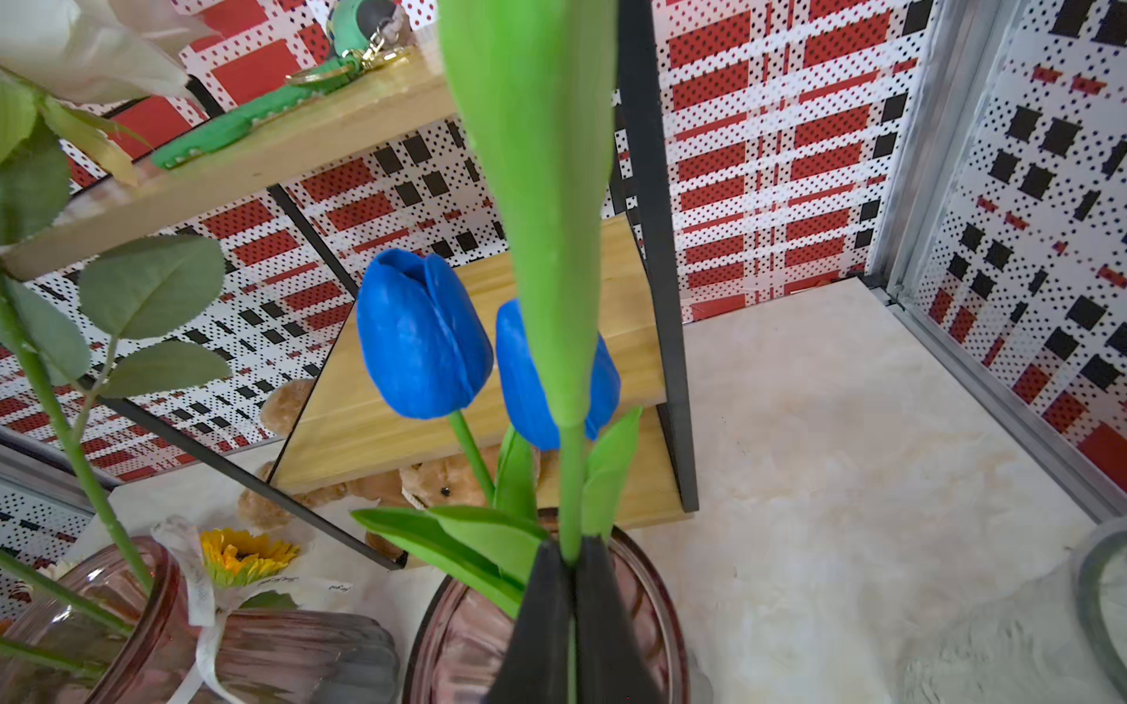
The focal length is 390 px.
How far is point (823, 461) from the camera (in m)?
0.350
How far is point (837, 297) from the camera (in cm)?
46.2
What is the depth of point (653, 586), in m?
0.136
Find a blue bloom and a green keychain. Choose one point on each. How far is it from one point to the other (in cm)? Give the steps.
Blue bloom: pixel (424, 341), depth ~ 10.4 cm
Green keychain: pixel (370, 30), depth ~ 18.2 cm
Gap in the image plane ~ 14.5 cm
Depth gap = 18.2 - 10.4 = 7.8 cm
Distance = sqrt(gap in the image plane**2 + depth gap**2) = sqrt(14.5**2 + 7.8**2) = 16.5 cm
